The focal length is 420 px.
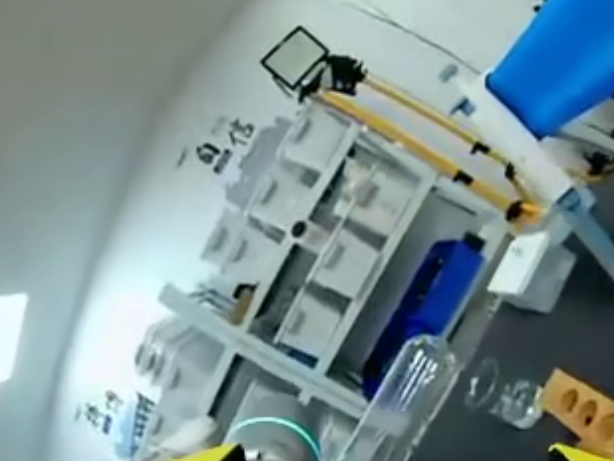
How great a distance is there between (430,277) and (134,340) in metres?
1.934

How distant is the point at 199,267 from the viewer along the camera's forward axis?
8.343ft

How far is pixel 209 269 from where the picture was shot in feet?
8.300

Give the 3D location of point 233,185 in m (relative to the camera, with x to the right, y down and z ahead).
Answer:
(-0.453, -0.279, 2.545)

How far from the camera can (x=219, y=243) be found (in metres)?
2.100

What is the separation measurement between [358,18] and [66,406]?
3417mm

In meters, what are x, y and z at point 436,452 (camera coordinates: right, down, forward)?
(0.215, 0.384, 0.630)

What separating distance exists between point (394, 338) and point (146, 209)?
5.775ft

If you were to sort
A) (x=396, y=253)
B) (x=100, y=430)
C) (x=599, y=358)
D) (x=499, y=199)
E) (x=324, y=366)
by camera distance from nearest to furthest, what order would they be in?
(x=599, y=358) < (x=499, y=199) < (x=324, y=366) < (x=396, y=253) < (x=100, y=430)

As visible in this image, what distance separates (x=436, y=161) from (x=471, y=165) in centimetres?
64.2

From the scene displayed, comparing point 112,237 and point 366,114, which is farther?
point 112,237

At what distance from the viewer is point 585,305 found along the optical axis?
17.36 inches

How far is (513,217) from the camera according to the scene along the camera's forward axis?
1.698m

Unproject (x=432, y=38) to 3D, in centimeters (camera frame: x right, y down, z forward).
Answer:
(73.5, -127.6, 245.1)

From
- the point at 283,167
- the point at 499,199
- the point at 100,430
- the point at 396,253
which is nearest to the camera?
the point at 499,199

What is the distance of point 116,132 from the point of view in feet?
7.513

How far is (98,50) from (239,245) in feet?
4.141

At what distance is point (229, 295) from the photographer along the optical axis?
2.434 m

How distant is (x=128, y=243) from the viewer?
263.0 centimetres

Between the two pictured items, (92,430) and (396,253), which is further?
(92,430)

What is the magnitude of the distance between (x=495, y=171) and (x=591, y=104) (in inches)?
88.17

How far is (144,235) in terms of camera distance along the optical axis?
2.616 meters

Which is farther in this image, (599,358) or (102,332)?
(102,332)
